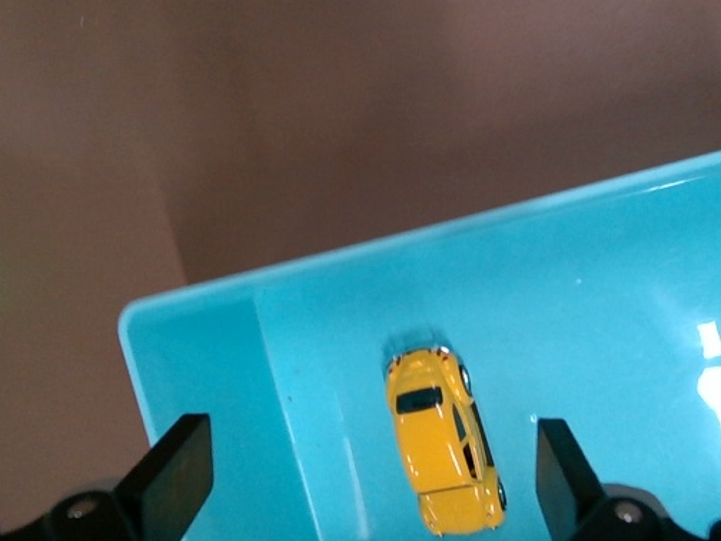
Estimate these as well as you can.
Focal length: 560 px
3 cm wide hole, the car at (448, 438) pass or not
No

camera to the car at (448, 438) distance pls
29.3 cm

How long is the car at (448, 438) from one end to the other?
10.7 cm

